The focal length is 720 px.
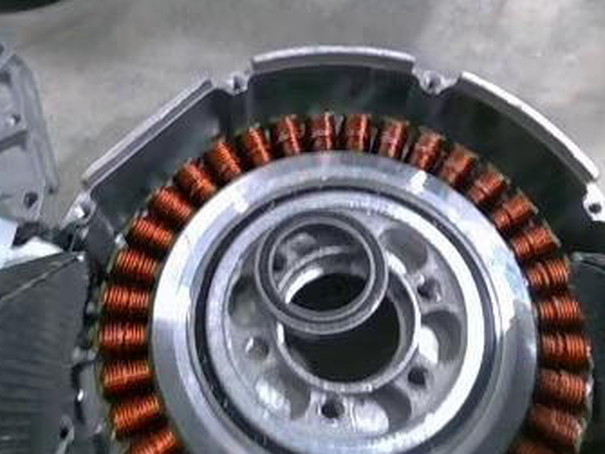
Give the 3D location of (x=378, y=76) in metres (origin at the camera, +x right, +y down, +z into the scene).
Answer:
(0.013, -0.027, 0.127)

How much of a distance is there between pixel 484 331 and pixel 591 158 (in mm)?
60

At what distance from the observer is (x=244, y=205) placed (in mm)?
120

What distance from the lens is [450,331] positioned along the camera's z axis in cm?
11.3

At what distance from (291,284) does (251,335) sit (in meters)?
0.011

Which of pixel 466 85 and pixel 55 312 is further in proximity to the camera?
pixel 466 85

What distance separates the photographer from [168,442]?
0.106 metres

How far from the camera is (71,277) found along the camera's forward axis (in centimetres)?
10.0

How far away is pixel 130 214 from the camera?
123 millimetres

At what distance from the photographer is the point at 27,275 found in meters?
0.088

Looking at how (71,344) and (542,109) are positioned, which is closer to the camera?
(71,344)

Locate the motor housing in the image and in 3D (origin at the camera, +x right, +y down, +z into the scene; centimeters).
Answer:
(331,357), at (0.4, 2.0, 11.2)

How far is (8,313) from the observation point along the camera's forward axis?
0.074m

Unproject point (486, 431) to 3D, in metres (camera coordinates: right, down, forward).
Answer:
(0.027, 0.030, 0.107)

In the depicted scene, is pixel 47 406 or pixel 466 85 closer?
pixel 47 406

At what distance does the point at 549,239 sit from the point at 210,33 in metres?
0.088

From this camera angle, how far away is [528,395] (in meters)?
0.110

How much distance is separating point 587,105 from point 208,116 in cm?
8.6
